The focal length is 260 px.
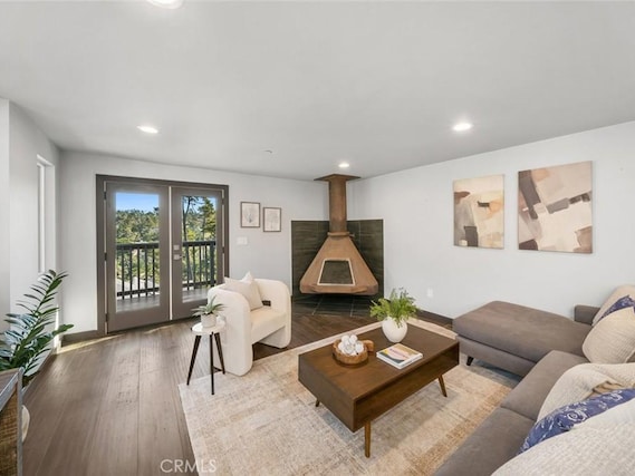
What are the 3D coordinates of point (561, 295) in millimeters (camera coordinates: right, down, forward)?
(2580, 609, 2541)

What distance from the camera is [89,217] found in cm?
336

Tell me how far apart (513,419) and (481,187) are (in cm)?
273

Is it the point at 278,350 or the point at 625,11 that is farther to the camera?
the point at 278,350

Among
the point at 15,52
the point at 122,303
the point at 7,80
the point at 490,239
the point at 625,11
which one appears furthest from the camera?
the point at 122,303

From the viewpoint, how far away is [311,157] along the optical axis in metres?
3.39

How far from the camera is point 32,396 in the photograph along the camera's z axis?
220 centimetres

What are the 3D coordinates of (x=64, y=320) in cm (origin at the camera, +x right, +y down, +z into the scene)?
(-299, 98, 323)

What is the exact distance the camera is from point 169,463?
5.05 feet

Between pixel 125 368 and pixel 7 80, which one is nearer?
pixel 7 80

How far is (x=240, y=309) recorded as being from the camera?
7.80ft

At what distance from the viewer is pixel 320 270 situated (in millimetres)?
4570

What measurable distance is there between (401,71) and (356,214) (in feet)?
12.0

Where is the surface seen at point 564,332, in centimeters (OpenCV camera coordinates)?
(207, 79, 202)

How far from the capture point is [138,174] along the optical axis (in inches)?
142

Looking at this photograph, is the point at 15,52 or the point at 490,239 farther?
the point at 490,239

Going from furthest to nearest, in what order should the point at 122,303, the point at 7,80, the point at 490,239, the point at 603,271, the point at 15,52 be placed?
1. the point at 122,303
2. the point at 490,239
3. the point at 603,271
4. the point at 7,80
5. the point at 15,52

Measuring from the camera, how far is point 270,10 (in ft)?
3.62

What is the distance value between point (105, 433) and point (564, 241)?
4.21 metres

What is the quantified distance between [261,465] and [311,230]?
400cm

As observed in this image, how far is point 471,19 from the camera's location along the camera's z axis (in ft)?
3.63

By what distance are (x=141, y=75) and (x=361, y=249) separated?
4098 mm

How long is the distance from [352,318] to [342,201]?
2082 millimetres
